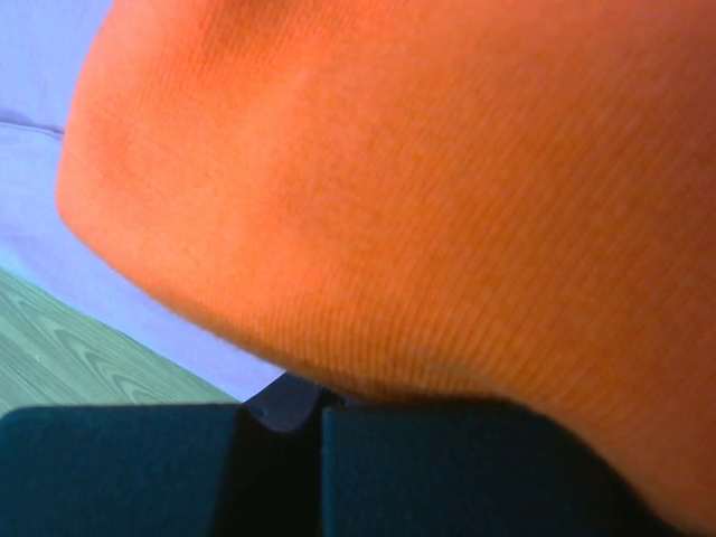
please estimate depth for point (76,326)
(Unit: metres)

Roughly 0.313 metres

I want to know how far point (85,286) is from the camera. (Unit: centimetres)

Roughly 29.0 centimetres

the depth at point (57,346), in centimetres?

Roughly 33.2 centimetres

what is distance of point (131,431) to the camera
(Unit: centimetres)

Roughly 3.3 centimetres

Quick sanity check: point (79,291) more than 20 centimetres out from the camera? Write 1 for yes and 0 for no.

1

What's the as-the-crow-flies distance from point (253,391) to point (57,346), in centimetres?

Roughly 19.4 centimetres

